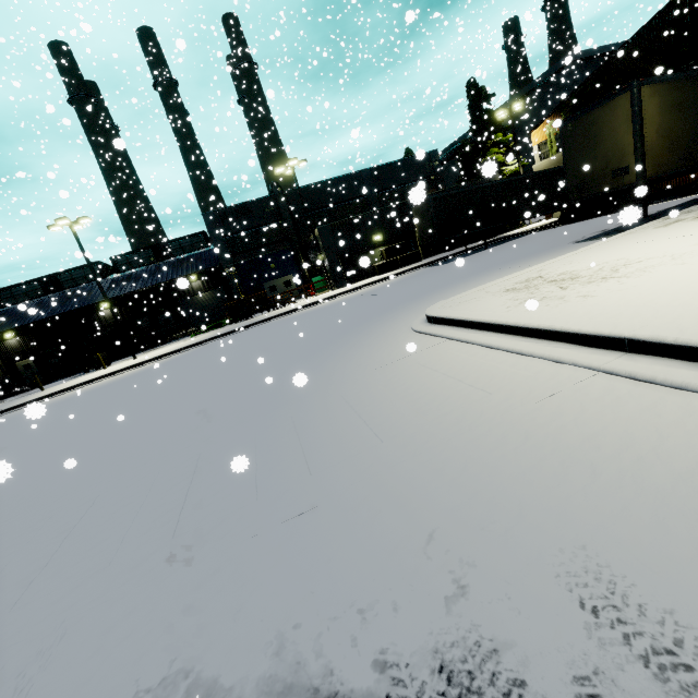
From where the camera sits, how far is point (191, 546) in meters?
3.12

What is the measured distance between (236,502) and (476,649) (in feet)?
8.49

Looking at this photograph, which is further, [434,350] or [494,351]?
[434,350]

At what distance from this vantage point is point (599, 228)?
15.1 metres

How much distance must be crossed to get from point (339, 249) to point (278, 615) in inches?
1084

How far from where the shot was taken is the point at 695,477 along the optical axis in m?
2.17

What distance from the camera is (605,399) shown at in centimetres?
324

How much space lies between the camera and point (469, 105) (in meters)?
33.6

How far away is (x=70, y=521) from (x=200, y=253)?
127 feet

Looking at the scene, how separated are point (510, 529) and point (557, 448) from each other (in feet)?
3.02

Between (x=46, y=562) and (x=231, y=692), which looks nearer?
(x=231, y=692)

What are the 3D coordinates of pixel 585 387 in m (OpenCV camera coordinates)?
(2.40, 0.39, 3.54)

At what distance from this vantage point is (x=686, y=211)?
1035 cm

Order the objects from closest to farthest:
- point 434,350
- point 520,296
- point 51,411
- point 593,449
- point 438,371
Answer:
point 593,449, point 438,371, point 434,350, point 520,296, point 51,411

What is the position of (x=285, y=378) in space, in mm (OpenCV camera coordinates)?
(-1394, 655, 7625)

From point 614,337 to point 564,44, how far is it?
63317 millimetres

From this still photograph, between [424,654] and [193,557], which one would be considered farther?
[193,557]

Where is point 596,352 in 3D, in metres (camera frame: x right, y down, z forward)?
(2.84, 0.04, 4.02)

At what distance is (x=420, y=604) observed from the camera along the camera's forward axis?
6.42 feet

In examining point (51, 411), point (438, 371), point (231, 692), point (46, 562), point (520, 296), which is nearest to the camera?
point (231, 692)

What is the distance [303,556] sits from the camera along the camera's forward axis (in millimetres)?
2570

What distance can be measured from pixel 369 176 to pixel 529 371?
3594 cm

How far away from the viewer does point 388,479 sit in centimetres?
312
